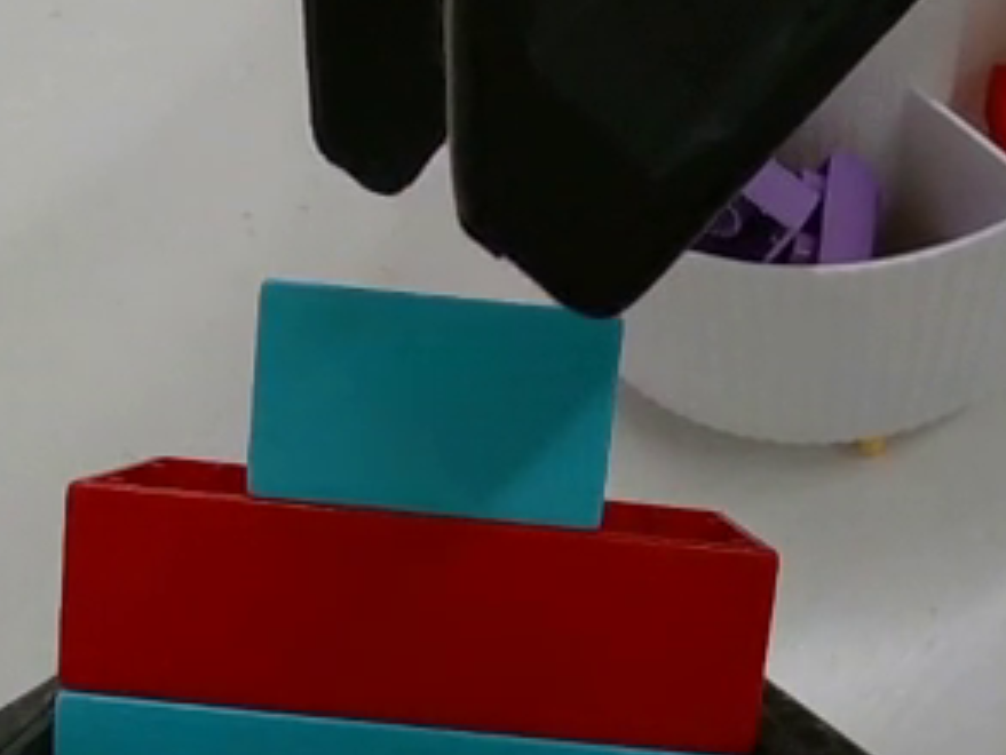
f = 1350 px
If the glossy teal brick at <420, 403> were picked up and set down at the white bowl at <777, 351>, it would have traveled across the image to the right.
Sliding the red block at <619, 633> over to the white bowl at <777, 351> would move it in the image in this vertical direction: up.
direction to move the red block at <619, 633> to reach the white bowl at <777, 351>, left or right: right
Pushing the white bowl at <777, 351> to the red block at <619, 633> moves it, in depth from the camera, closer
the glossy teal brick at <420, 403> is the destination; in depth from the camera, the white bowl at <777, 351> goes closer
Sliding the red block at <619, 633> over to the glossy teal brick at <420, 403> would move it in the image in this vertical direction: up.
